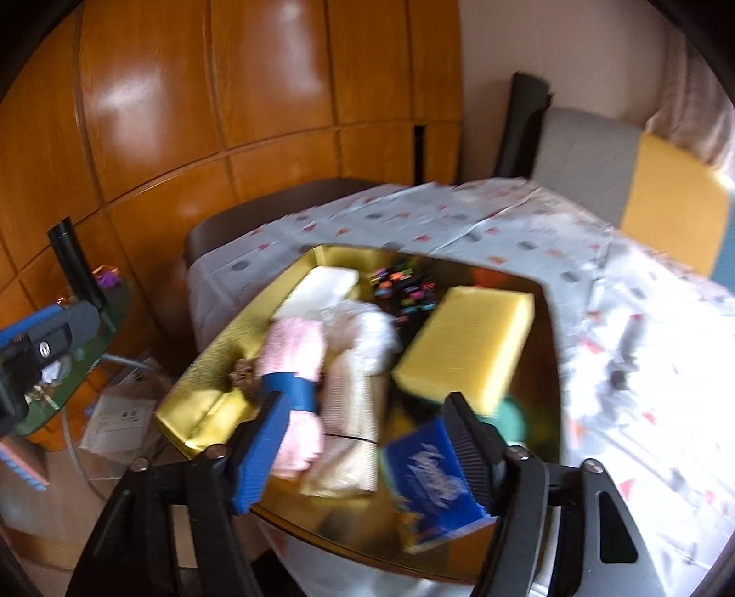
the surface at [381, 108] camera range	83.8 centimetres
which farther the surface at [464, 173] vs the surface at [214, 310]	the surface at [464, 173]
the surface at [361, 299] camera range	32.1 centimetres
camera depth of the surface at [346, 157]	88.2 centimetres
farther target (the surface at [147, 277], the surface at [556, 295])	the surface at [147, 277]
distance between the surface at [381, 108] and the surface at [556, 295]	94.8 centimetres
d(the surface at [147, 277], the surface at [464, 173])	148.0 centimetres
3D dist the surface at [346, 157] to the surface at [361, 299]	79.2 centimetres
